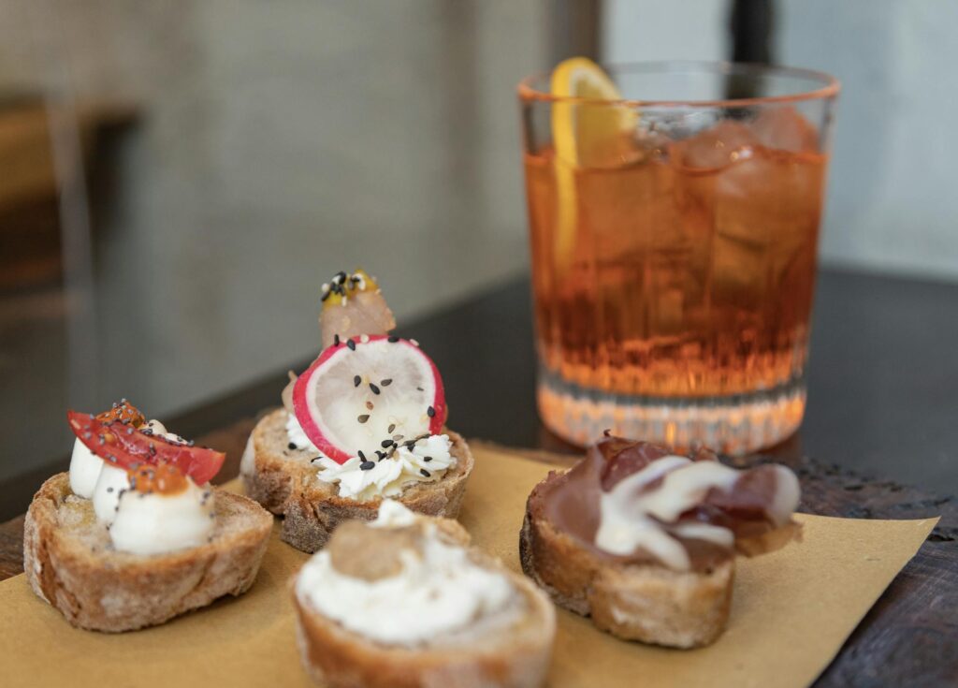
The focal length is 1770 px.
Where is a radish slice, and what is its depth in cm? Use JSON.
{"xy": [370, 398], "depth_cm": 39.9}
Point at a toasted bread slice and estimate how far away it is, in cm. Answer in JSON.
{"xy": [134, 578], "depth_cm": 35.6}
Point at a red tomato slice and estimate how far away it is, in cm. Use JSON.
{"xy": [143, 447], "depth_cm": 37.7}
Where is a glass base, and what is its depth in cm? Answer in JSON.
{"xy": [673, 417], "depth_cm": 43.8}
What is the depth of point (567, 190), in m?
0.435
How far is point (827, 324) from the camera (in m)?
0.563
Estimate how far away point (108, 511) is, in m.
0.370
